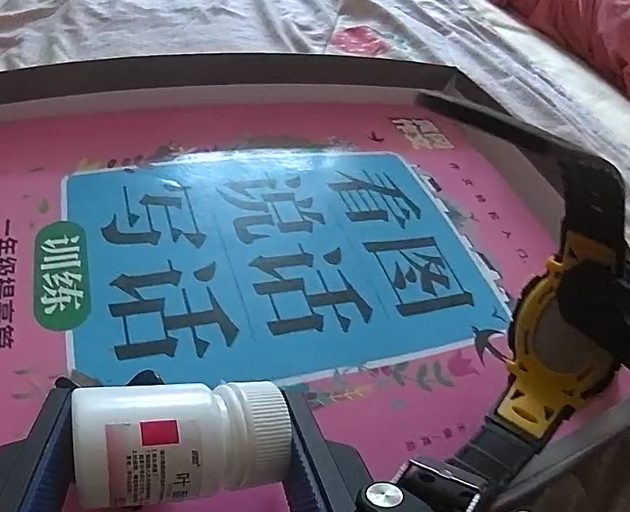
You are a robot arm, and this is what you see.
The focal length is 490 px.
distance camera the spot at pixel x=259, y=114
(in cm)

25.0 cm

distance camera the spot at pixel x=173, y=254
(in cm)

17.1 cm

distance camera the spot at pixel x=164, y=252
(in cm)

17.1 cm

